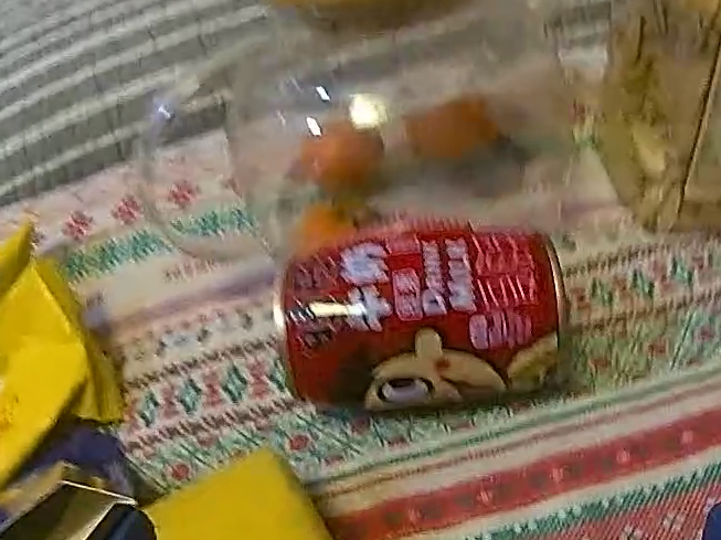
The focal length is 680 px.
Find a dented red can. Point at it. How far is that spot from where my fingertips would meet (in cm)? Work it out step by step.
Where the fingertips would meet: at (435, 511), depth ≈ 12.9 cm
Dented red can: at (423, 314), depth ≈ 19.9 cm
Ahead = object depth - fingertip depth = 19.9 - 12.9 = 7.0 cm
Right of the fingertips ≈ -0.3 cm
Down from the fingertips ≈ -3.9 cm
Distance = √(ahead² + right² + down²) = √(7.0² + (-0.3)² + (-3.9)²) = 8.0 cm
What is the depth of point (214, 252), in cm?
29.4
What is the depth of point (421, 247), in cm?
20.5
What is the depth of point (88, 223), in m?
0.307
